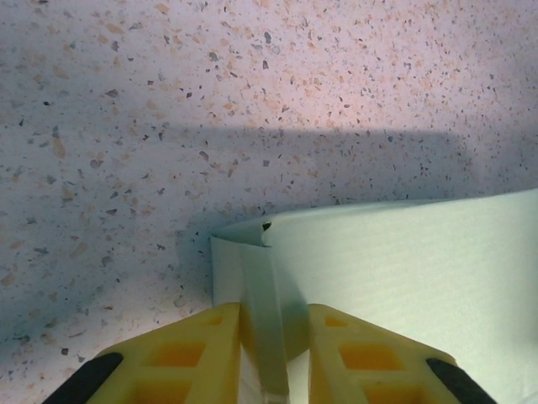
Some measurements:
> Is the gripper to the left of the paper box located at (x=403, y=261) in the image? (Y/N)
Y
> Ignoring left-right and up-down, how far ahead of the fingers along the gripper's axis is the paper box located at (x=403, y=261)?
Close to 2.3 centimetres.
